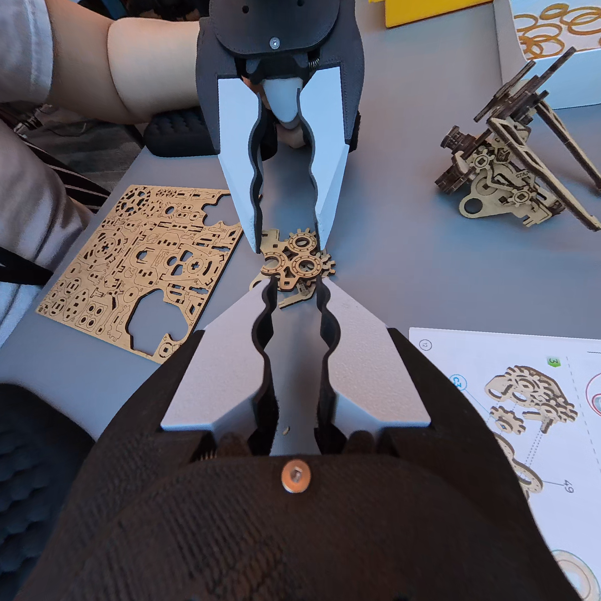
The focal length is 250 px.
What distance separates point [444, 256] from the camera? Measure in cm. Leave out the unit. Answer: 16.2
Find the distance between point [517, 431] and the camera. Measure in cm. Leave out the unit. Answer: 11.6
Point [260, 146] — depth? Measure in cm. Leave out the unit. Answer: 19.8
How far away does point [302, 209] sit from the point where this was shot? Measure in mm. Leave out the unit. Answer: 211
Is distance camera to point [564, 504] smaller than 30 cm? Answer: yes
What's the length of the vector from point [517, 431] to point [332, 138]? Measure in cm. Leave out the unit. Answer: 18.0
